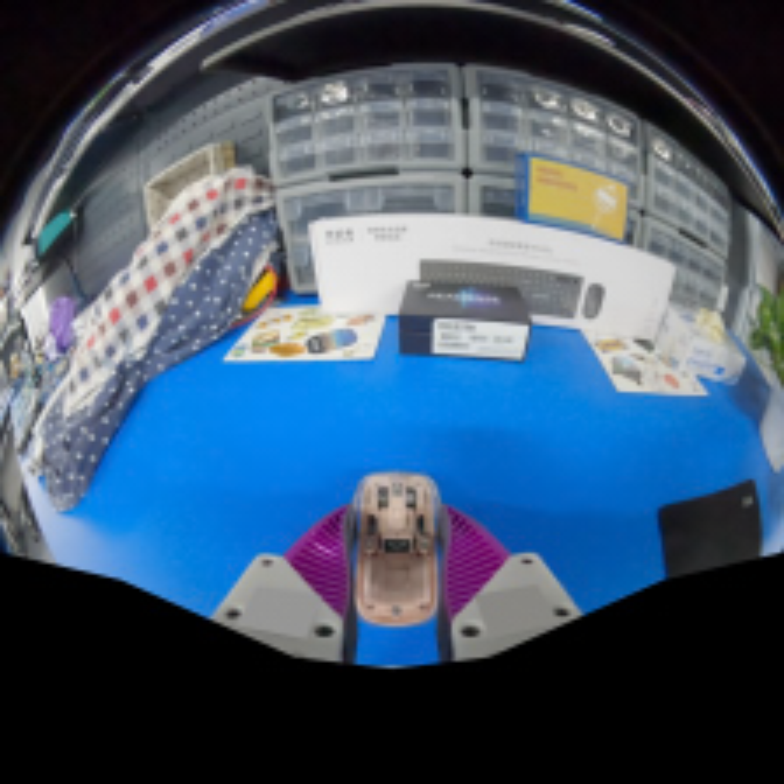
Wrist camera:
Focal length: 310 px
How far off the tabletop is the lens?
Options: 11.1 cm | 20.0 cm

20.0 cm

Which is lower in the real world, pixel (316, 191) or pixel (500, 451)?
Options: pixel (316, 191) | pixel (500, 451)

pixel (500, 451)

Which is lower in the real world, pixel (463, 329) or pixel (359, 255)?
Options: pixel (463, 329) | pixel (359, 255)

pixel (463, 329)

